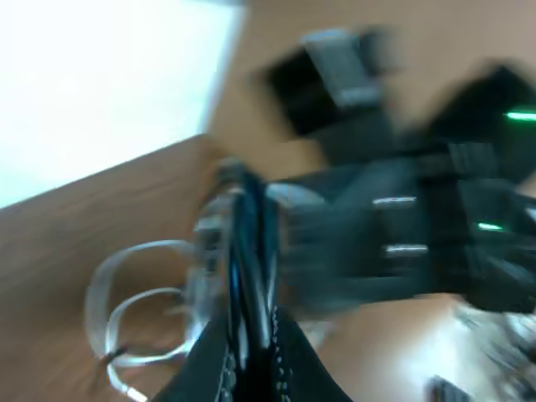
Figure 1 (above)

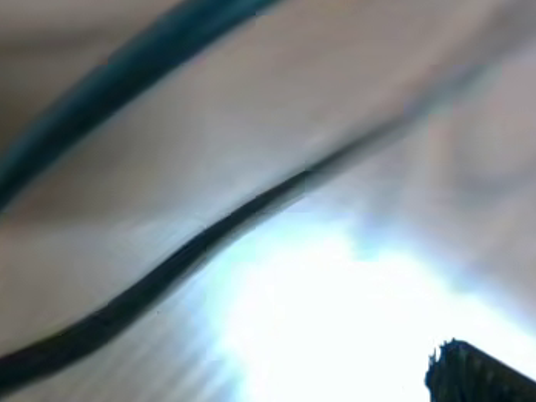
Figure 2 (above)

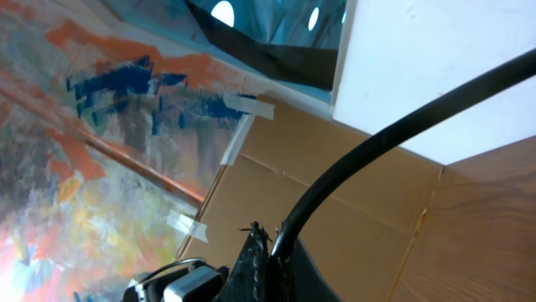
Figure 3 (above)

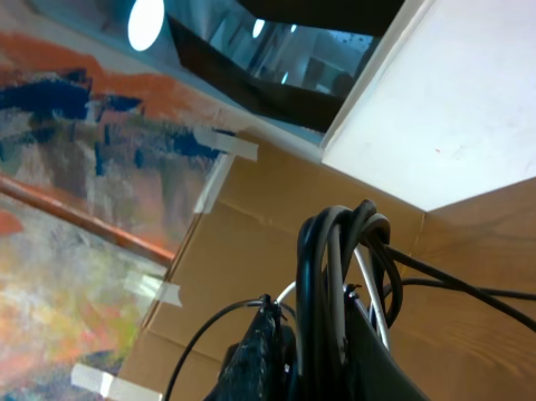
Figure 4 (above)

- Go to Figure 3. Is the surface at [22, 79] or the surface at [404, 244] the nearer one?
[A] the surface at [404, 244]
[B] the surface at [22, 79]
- A
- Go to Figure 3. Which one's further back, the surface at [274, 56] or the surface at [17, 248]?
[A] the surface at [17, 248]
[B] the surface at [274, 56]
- A
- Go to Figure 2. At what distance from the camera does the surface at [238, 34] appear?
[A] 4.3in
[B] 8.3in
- B
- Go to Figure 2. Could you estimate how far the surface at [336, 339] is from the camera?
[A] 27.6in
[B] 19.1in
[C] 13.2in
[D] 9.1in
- D
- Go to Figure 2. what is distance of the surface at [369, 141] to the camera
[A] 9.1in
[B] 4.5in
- A
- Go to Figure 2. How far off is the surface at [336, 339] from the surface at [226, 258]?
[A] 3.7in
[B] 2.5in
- B
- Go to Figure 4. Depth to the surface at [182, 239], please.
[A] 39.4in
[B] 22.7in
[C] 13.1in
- A
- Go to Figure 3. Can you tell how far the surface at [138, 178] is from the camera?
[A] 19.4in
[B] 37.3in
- B
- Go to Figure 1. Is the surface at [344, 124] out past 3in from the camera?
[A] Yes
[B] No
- A
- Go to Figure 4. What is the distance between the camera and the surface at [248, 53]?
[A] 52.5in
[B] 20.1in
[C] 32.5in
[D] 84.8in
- C
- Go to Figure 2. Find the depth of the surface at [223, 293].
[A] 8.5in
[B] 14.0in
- A
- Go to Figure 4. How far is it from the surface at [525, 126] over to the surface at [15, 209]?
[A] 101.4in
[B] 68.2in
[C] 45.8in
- C
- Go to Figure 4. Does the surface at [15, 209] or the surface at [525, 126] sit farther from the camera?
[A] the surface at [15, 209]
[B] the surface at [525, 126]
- A
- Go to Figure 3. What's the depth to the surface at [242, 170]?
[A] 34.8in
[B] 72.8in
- A
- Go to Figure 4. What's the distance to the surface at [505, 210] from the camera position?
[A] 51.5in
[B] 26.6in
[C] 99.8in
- B
